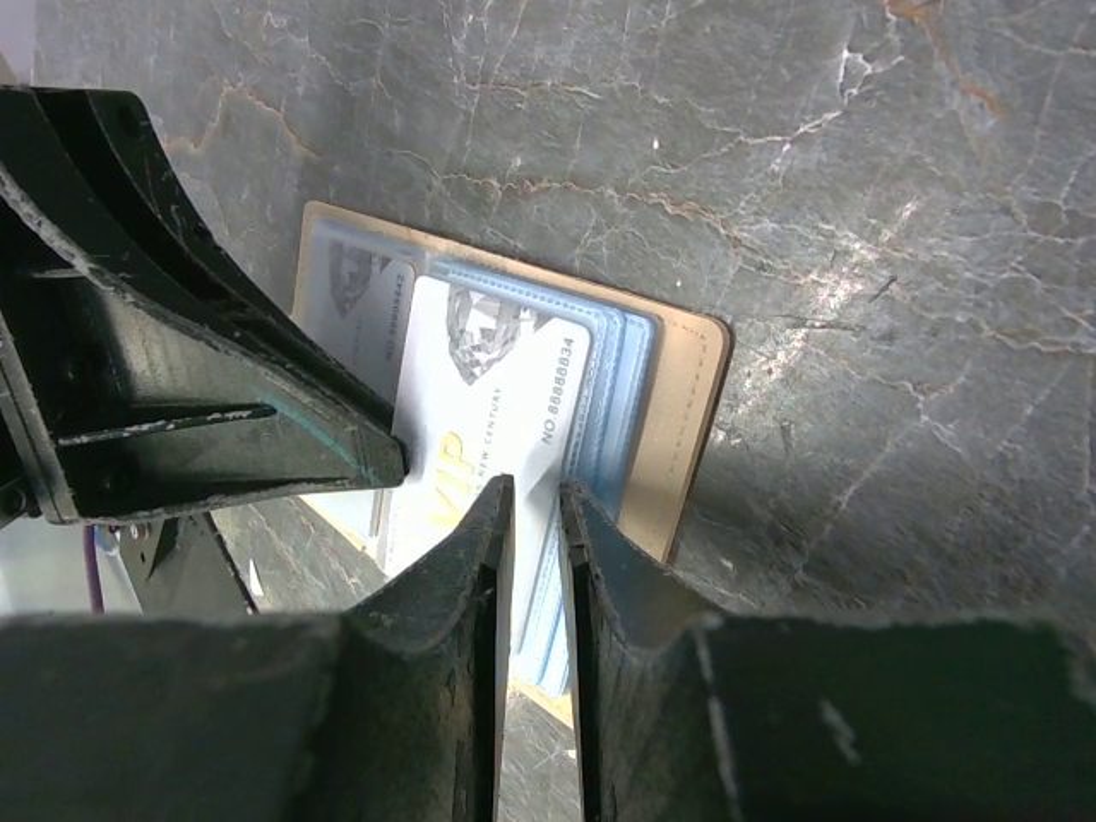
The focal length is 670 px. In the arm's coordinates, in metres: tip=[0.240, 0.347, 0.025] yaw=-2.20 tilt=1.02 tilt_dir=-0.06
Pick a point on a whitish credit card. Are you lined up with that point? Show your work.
Whitish credit card: at (492, 367)
Where the gripper would land if lowered straight down: (555, 487)
Offset right in the image: about -0.019 m
Offset up in the image: about 0.027 m
Image right, in the arm's axes = (cos(yaw), sin(yaw)) = (cos(-2.20), sin(-2.20)) = (-0.589, -0.808)
Image up, in the arm's axes = (-sin(yaw), cos(yaw)) = (0.808, -0.589)
Move = offset right * image right + offset up * image up = -0.019 * (-0.589, -0.808) + 0.027 * (0.808, -0.589) = (0.033, -0.001) m
Goal = tip + move = (0.240, 0.347) + (0.033, -0.001) = (0.273, 0.346) m
Distance to move = sqrt(0.033^2 + (-0.001)^2) = 0.033 m
Lined up (within 0.02 m)? 0.033 >= 0.02, so no
